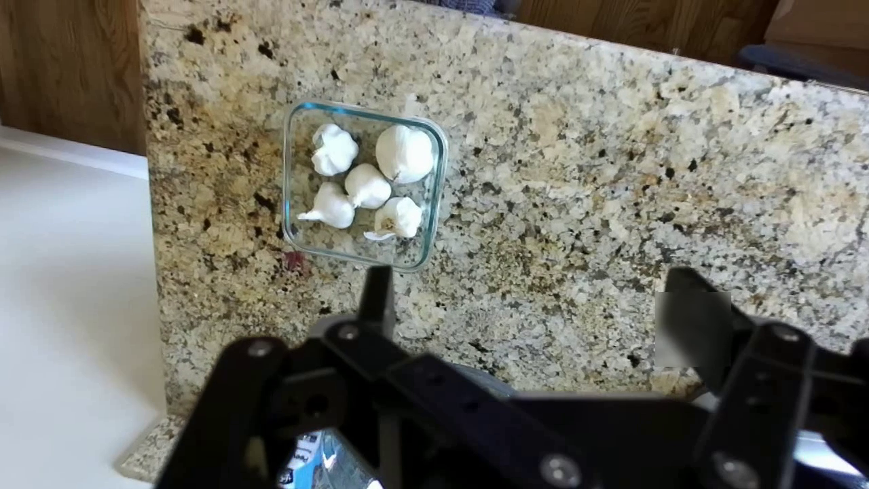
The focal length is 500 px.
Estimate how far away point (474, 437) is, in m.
0.076
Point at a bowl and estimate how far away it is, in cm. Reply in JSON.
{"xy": [402, 253], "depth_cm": 59.3}
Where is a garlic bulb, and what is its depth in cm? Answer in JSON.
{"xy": [336, 151], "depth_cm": 51.3}
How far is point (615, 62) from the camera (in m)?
0.473
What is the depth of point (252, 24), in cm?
51.3
